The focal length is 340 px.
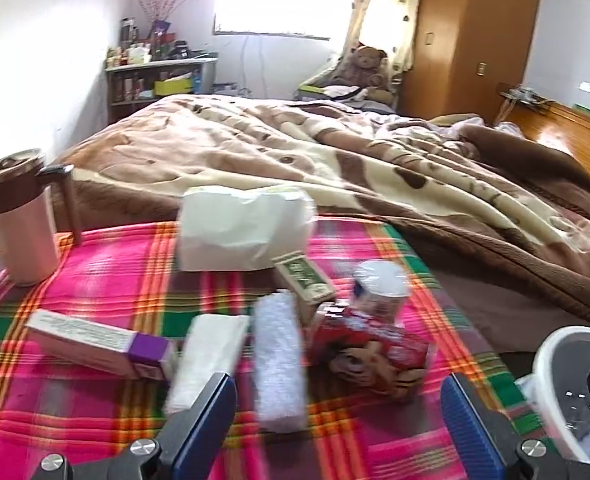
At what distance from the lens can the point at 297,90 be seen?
2.306 m

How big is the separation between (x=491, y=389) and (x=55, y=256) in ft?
1.522

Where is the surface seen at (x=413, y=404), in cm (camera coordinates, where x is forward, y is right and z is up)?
(22.3, 8.6, -12.1)

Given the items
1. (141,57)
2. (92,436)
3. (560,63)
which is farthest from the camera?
(141,57)

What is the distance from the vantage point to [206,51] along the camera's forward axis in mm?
2247

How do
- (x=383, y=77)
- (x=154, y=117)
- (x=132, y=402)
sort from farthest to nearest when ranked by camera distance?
(x=383, y=77) > (x=154, y=117) > (x=132, y=402)

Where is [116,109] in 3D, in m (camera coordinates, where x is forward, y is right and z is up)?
(2.049, -1.252, 0.935)

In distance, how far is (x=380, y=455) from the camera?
18.8 cm

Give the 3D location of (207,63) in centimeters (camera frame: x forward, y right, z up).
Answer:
(205.1, -60.9, 118.9)

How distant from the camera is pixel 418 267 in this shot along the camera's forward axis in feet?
1.266

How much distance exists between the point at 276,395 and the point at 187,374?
65 millimetres

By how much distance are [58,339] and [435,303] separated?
0.347 metres

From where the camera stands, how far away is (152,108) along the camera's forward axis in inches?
47.36

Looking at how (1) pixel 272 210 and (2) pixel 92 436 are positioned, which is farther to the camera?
(1) pixel 272 210

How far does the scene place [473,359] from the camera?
0.866ft

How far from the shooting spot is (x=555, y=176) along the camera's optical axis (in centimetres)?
92.6

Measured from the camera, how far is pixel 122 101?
1.996m

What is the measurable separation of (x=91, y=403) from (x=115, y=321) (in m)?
0.086

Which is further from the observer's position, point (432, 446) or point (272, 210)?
point (272, 210)

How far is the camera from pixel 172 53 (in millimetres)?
2075

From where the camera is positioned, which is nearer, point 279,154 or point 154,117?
point 279,154

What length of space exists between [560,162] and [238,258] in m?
1.148

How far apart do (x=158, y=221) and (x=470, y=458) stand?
0.536 meters
